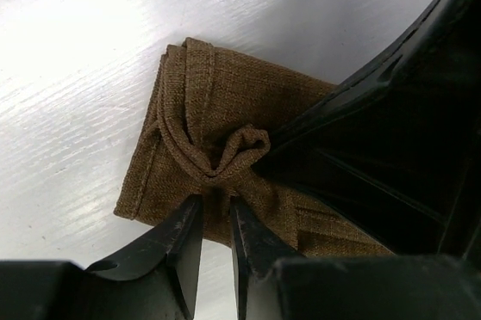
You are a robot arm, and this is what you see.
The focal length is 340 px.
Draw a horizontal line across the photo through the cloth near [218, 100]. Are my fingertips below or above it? The fingertips appear below the cloth near [218, 100] in the photo.
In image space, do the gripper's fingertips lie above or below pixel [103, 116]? In the image, the gripper's fingertips are below pixel [103, 116].
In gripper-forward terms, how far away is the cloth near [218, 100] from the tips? I'd say 2.5 cm.
